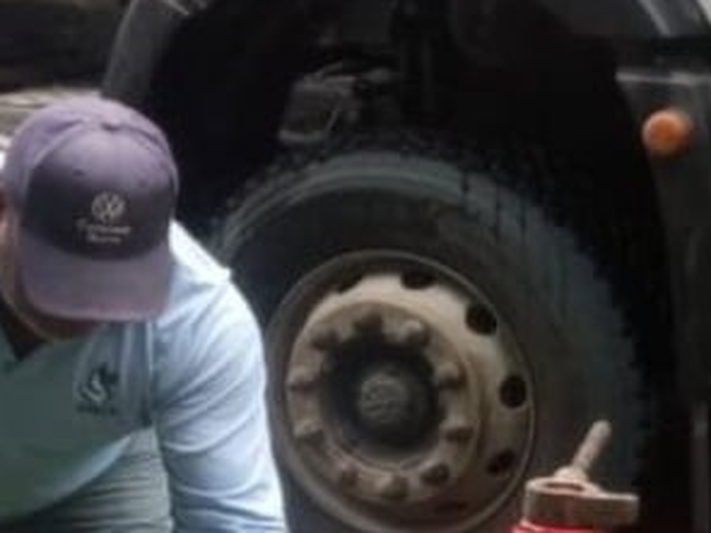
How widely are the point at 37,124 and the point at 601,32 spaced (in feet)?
6.64

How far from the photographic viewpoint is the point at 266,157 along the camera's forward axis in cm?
585

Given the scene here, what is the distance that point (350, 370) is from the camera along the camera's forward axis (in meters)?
5.40

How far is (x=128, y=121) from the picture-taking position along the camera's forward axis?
10.5 ft

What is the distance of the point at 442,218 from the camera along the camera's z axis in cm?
529

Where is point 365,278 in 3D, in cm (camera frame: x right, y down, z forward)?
(2, 2, 539)

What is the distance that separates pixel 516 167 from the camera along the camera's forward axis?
5365 mm

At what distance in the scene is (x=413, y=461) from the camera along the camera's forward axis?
17.5 feet

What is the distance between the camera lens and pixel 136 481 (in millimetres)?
3652

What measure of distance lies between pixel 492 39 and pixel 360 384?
2.48ft

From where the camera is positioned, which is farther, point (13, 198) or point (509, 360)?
point (509, 360)

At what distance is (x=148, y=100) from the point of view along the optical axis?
5537mm

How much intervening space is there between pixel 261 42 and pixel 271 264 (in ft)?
1.64

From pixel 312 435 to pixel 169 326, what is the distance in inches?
85.1

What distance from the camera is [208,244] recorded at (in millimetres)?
5621

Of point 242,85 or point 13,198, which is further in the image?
point 242,85

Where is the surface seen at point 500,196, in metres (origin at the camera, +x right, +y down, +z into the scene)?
(0.29, -0.14, 5.27)

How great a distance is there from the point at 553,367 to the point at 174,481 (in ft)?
6.61

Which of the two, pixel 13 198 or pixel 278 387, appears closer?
pixel 13 198

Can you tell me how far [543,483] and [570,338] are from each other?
9.67ft

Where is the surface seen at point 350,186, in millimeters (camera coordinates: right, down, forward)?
(-9, -159, 5360)
